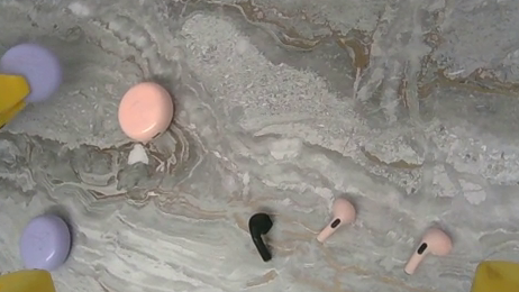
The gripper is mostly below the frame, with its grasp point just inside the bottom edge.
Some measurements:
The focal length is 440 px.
(1) Left or right of the claw is the lilac round case seen at (x=30, y=61)? Answer in a sentence.
Solution: Relative to the end effector, the lilac round case seen at (x=30, y=61) falls on the left.
(2) For alignment with the pale pink earbud seen at (x=435, y=243), is a left correction of the hand required? Yes or no?
Solution: No.
(3) fingertips to the lilac round case seen at (x=30, y=61), forward component along the approach axis only, in cm? Answer in a sentence.
Solution: In the gripper's forward direction, the gap from the tips to the lilac round case seen at (x=30, y=61) measures 26.1 centimetres.
(4) how far till the fingertips are even with the pale pink earbud seen at (x=435, y=243)
Answer in cm. Answer in a sentence.
Solution: Looking down the gripper's axis, the fingertips are behind the pale pink earbud seen at (x=435, y=243) by 13.5 centimetres.
(5) Check the distance from my fingertips to the round pale pink charging case seen at (x=146, y=109). Answer in cm. Answer in a sentence.
Solution: Measured from the fingertips, the round pale pink charging case seen at (x=146, y=109) is 28.0 centimetres away.
